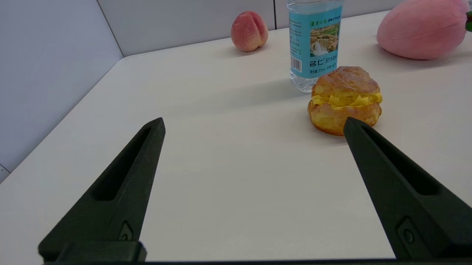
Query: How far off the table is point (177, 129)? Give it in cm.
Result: 0.0
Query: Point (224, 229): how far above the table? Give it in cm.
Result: 0.0
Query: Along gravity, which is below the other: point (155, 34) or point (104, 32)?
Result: point (155, 34)
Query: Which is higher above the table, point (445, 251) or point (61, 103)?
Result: point (445, 251)
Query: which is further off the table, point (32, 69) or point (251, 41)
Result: point (32, 69)
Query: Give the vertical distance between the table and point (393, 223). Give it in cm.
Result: 9.9
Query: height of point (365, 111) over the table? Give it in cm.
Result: 2.8
